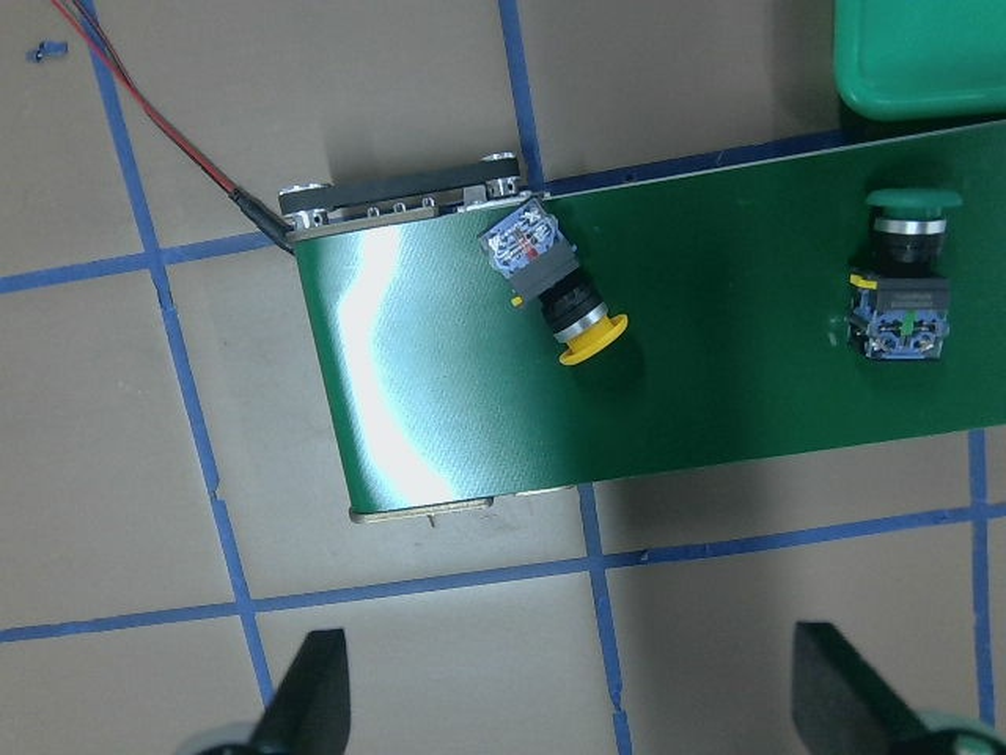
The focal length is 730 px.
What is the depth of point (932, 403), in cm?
36.9
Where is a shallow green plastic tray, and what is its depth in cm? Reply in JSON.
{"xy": [914, 58], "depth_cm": 39.6}
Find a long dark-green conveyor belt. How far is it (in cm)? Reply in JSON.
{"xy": [456, 401], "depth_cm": 38.1}
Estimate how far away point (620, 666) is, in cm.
49.1
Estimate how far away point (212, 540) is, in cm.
48.7
